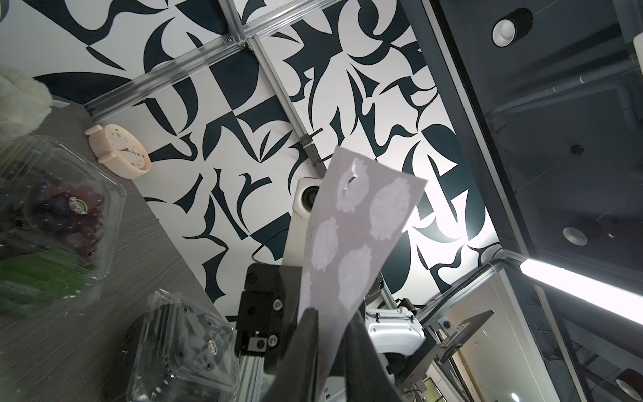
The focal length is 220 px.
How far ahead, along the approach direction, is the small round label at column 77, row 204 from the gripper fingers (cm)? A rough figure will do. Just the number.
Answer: 20
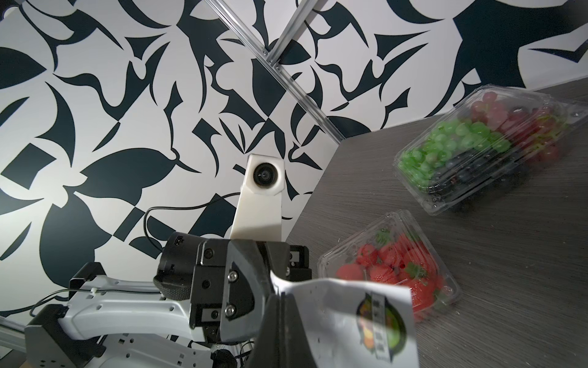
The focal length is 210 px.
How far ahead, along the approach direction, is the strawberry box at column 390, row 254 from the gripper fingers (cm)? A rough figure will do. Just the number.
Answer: 20
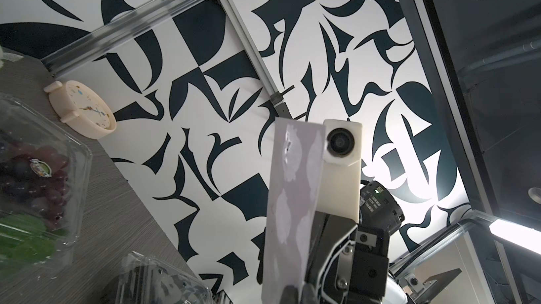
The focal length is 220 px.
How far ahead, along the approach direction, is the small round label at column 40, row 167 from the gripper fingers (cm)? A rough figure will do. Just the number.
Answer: 19
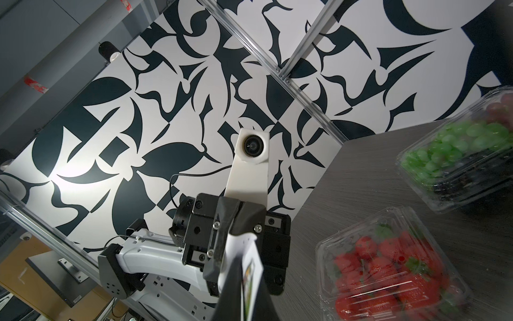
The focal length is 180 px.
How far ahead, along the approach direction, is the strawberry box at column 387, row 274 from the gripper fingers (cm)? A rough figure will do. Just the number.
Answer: 12
